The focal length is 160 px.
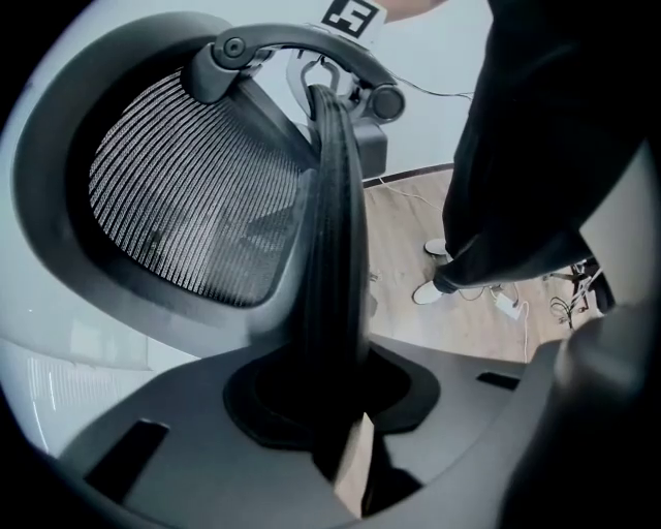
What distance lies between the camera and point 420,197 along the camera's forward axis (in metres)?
1.167

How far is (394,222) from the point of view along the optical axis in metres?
1.159

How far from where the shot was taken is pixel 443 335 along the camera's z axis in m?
0.781

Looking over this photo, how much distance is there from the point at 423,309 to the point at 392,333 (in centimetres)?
24.8

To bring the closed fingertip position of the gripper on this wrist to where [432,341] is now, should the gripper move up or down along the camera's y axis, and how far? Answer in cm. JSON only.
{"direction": "down", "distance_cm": 42.0}

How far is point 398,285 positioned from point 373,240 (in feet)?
1.277

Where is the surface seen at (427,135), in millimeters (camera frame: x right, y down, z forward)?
(825, -1094, 980)

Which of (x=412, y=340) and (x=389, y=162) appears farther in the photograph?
(x=389, y=162)

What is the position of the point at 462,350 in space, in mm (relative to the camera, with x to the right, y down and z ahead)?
(799, 529, 705)

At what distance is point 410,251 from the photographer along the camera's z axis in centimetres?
103.9

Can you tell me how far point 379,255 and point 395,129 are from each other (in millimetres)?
1015

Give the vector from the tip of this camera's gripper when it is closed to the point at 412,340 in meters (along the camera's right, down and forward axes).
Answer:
(0.492, 0.415, 0.719)

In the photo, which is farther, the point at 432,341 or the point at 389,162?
the point at 389,162

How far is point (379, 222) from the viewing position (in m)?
1.196

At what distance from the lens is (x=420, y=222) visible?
1089 mm

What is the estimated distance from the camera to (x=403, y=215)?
115.8 cm

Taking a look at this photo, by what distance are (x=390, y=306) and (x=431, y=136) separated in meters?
1.457

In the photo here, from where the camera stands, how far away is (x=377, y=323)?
3.052 ft

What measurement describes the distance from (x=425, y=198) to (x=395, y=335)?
1.110 metres

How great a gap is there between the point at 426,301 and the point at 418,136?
1.320 m

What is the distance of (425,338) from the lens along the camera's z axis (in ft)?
2.664

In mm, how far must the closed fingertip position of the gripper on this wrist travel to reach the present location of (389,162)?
1514

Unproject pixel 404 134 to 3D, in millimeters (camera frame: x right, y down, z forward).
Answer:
(599, -1047, 981)
